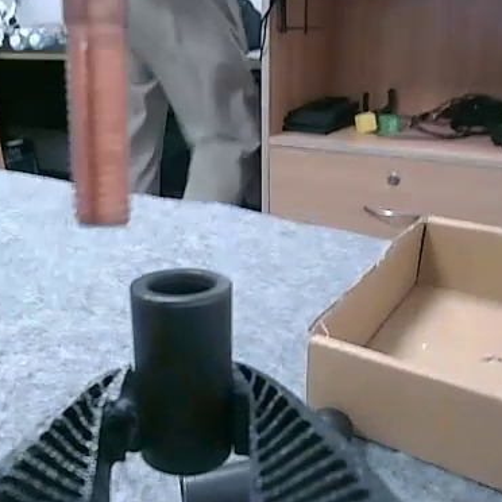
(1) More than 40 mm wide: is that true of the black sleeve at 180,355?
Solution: Nope.
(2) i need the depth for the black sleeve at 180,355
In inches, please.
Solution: 4.5 in.
